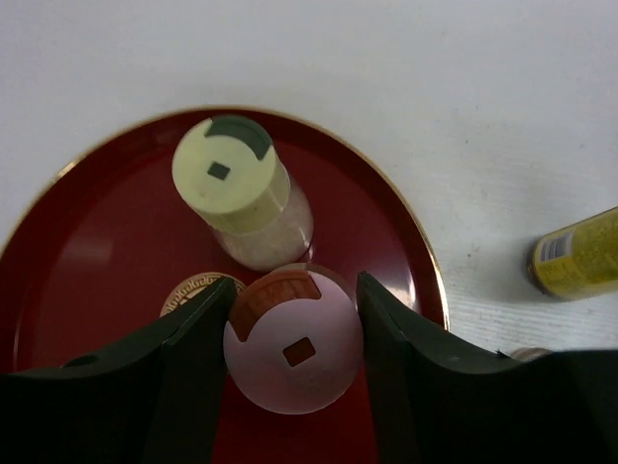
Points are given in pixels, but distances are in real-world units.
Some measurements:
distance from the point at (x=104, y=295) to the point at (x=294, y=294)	21.2 cm.
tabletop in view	Yes.
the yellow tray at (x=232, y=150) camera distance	Not visible.
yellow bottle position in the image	(x=579, y=253)
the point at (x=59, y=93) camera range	32.7 cm.
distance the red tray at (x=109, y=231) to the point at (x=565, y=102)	34.7 cm.
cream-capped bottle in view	Yes.
